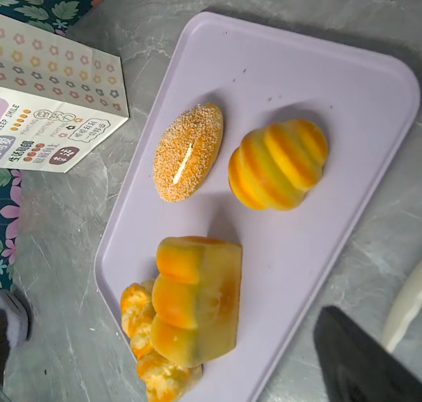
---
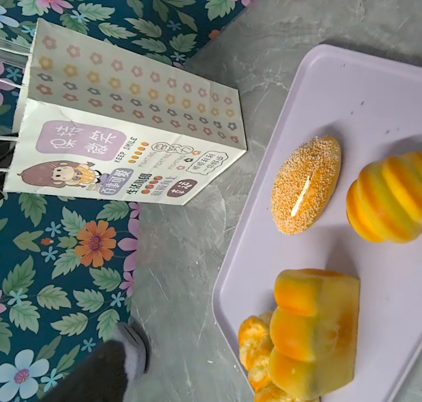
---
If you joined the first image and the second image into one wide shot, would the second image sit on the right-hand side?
No.
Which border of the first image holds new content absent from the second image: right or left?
Right.
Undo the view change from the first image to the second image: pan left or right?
Right.
